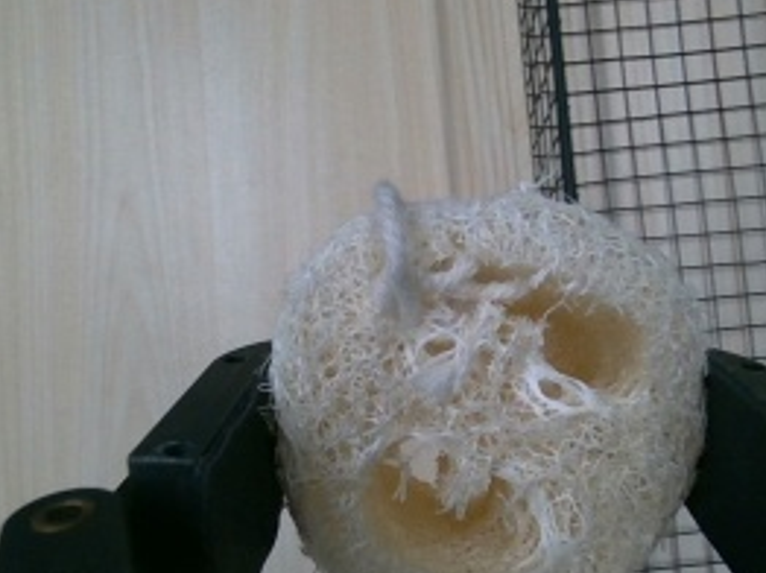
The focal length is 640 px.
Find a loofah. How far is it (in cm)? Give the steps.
Pixel: (486, 366)
Endpoints: (276, 412), (700, 412)
Size in the image = 700 - 276 = 424 px
True size ~ 5.0 cm
Distance = focal length * true size / size in the image = 640 * 5.0 / 424 = 7.5 cm
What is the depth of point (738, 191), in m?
0.26
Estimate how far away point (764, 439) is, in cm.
7.3
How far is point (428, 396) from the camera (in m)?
0.07
